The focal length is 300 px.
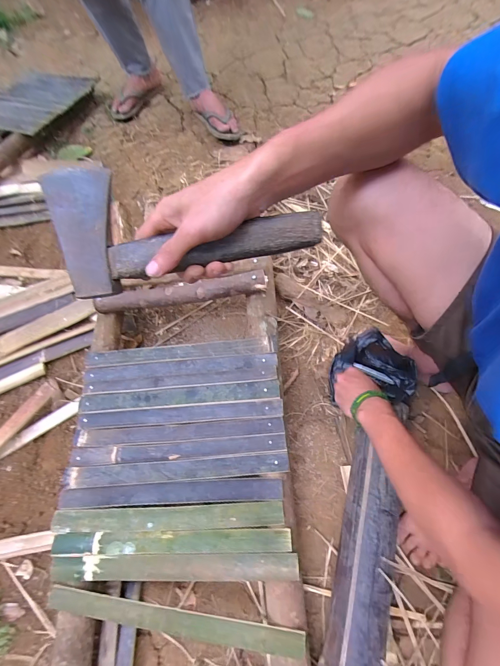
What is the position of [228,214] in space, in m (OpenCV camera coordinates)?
(-0.019, -0.104, 0.263)

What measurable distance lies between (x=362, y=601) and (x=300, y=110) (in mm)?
1440

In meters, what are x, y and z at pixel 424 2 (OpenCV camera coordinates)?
(0.773, -1.470, 1.333)

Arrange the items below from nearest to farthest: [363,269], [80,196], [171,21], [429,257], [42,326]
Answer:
[80,196]
[429,257]
[363,269]
[42,326]
[171,21]

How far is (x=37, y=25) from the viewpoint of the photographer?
1.670m

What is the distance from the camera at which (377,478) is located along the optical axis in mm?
511

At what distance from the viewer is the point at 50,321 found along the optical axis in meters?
0.793

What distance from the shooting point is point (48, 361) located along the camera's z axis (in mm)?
757

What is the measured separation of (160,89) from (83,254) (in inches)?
50.16

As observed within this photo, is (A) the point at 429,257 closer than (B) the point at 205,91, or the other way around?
(A) the point at 429,257

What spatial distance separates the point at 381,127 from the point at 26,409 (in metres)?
0.826

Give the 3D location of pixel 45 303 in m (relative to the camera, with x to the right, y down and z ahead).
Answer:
(-0.559, -0.081, 0.820)

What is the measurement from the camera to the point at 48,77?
3.959ft

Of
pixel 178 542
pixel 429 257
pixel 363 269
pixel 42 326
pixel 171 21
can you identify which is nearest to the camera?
pixel 429 257

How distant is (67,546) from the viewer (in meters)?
0.519

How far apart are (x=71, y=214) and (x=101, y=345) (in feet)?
1.419

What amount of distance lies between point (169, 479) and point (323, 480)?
1.001ft

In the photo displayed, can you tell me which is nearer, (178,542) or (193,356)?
(178,542)

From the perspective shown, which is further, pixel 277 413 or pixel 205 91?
pixel 205 91

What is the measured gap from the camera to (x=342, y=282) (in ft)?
2.544

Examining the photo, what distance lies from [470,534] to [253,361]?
0.405 meters

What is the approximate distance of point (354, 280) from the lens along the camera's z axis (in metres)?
0.772
